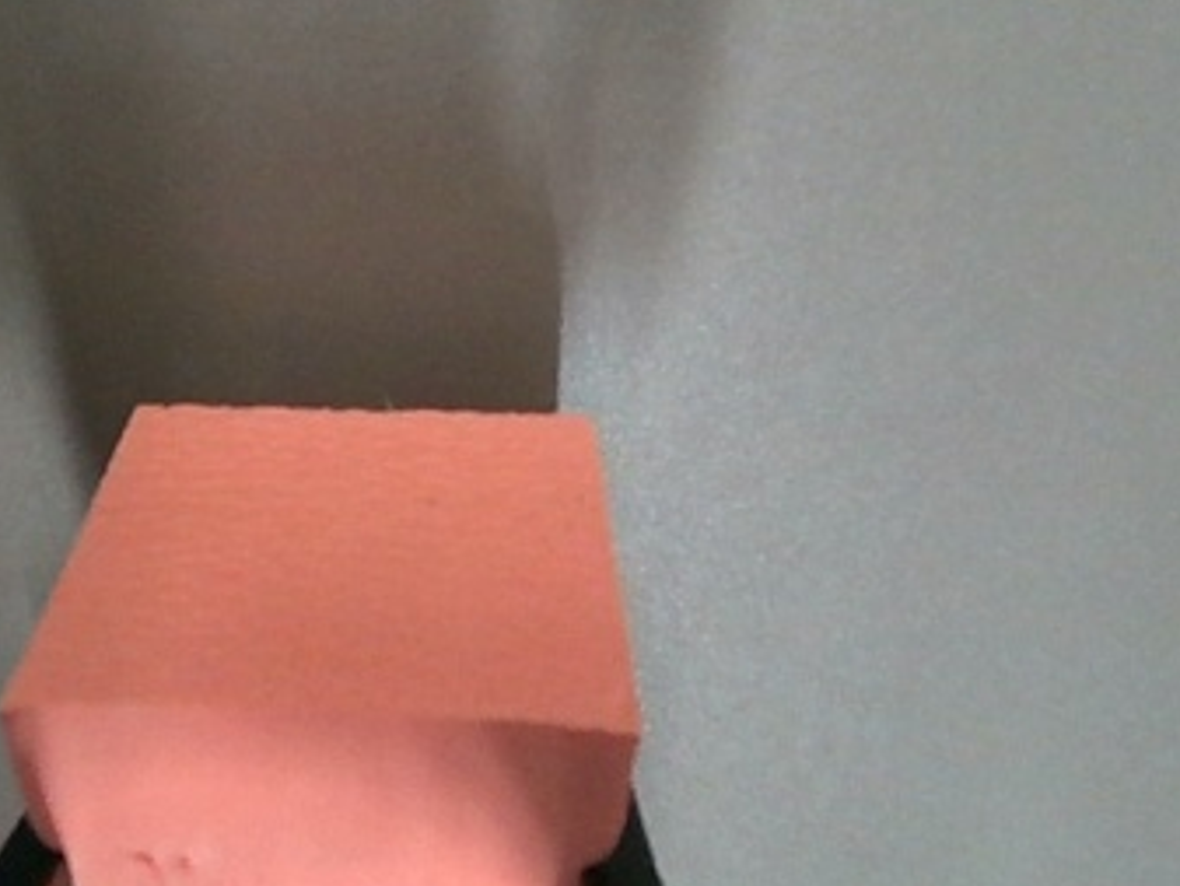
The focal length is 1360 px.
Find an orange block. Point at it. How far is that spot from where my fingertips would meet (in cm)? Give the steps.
Where the fingertips would meet: pixel (342, 871), depth ≈ 16.4 cm
Orange block: pixel (320, 702), depth ≈ 12.3 cm
Ahead = object depth - fingertip depth = 12.3 - 16.4 = -4.1 cm
Right of the fingertips ≈ 0.1 cm
Down from the fingertips ≈ -3.1 cm
Distance = √(ahead² + right² + down²) = √((-4.1)² + 0.1² + (-3.1)²) = 5.1 cm
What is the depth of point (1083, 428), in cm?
19.5
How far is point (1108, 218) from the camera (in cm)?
18.1
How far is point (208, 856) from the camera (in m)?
0.130
